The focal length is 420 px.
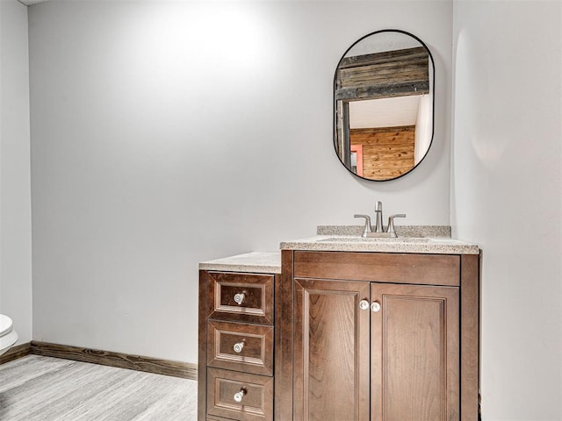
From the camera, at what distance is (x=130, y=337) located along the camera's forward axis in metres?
2.79

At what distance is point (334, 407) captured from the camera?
1.71 m

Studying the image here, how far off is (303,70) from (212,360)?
1615mm

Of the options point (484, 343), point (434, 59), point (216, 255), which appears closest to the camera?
point (484, 343)

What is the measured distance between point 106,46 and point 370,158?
6.40 feet

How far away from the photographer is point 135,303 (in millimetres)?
2789

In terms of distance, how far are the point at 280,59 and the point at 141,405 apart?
6.76 ft

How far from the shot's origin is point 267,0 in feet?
8.11

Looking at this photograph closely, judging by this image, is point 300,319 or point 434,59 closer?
point 300,319

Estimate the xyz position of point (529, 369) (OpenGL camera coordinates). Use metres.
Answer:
(0.52, -0.33, -0.89)

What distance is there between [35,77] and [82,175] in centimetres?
85

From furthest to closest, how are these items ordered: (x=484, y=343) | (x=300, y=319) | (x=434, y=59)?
(x=434, y=59) > (x=300, y=319) > (x=484, y=343)

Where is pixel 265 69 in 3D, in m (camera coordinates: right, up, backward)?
(-0.09, 0.83, -2.48)

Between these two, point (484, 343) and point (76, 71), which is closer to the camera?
point (484, 343)

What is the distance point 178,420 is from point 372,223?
4.60 ft

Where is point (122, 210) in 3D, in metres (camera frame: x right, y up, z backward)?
(-1.05, 0.00, -2.81)

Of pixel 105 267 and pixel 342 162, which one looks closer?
pixel 342 162

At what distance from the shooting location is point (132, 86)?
9.15 ft

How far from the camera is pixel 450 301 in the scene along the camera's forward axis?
159cm

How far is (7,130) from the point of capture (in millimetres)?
2936

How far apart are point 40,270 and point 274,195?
1.89m

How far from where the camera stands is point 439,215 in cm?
218

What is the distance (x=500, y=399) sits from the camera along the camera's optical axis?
118cm
